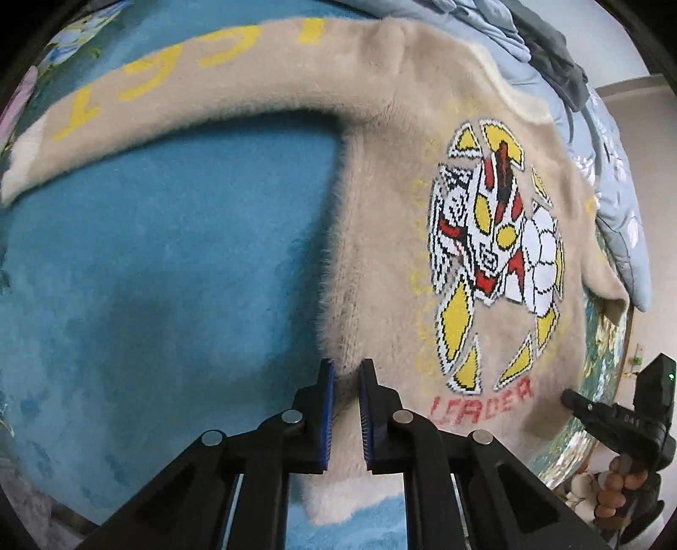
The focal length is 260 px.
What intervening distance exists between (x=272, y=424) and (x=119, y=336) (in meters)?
0.12

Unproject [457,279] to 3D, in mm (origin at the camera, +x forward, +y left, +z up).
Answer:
(176, -85, 11)

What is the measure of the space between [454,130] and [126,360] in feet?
0.98

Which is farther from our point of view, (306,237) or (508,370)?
(508,370)

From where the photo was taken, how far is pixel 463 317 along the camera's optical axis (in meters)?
0.18

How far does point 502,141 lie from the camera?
0.19 m

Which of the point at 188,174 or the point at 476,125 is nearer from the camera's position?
the point at 188,174

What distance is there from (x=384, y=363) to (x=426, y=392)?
48mm

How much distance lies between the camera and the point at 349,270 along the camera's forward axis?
6.00 inches

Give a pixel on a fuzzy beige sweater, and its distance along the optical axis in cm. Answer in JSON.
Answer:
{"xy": [381, 203], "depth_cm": 16.1}

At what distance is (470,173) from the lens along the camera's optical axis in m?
0.18

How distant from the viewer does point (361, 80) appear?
0.15 metres

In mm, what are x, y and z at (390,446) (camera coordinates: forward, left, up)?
(71, -16, -48)

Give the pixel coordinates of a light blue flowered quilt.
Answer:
(613,191)

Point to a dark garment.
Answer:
(554, 59)

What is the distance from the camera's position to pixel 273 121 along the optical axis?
0.456 feet

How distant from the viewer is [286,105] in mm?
138

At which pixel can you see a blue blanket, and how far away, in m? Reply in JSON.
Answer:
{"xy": [148, 275], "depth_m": 0.123}

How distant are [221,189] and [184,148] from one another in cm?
4.2

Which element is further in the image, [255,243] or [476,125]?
[476,125]

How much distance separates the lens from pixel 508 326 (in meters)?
0.20
